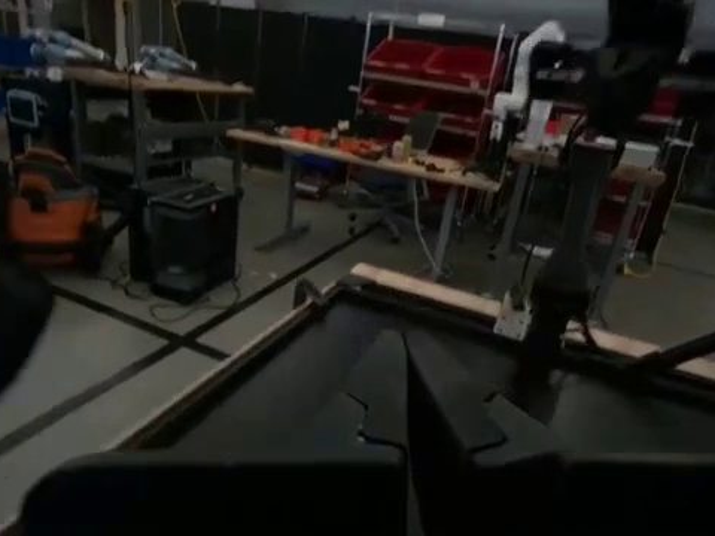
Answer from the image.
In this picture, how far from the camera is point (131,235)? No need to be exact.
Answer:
269 centimeters.
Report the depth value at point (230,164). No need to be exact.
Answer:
485 centimeters.
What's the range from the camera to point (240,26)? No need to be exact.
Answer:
481 centimeters.
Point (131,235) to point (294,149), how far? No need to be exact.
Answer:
116 centimeters.
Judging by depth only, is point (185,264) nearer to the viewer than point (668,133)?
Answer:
Yes.
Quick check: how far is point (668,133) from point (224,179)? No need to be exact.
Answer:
377 centimeters.
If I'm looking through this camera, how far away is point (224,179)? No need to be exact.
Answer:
446 centimeters.
